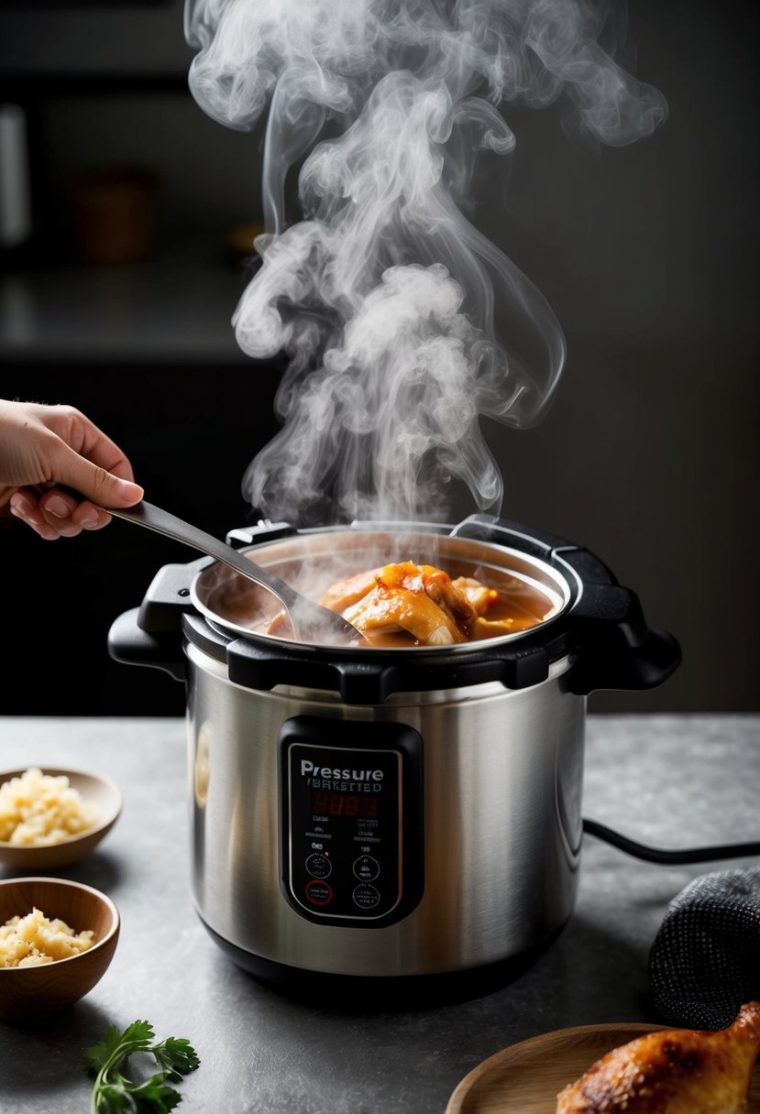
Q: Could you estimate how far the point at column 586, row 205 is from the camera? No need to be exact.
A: I'd estimate 1.99 m.
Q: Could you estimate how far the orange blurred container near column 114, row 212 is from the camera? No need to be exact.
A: I'd estimate 2.27 m.
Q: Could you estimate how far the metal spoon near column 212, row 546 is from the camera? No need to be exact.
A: I'd estimate 1.09 m.
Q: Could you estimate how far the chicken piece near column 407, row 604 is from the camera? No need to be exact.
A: I'd estimate 1.10 m.
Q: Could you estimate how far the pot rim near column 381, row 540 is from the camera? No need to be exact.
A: I'd estimate 1.21 m.
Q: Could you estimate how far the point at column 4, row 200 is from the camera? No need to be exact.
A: I'd estimate 2.28 m.
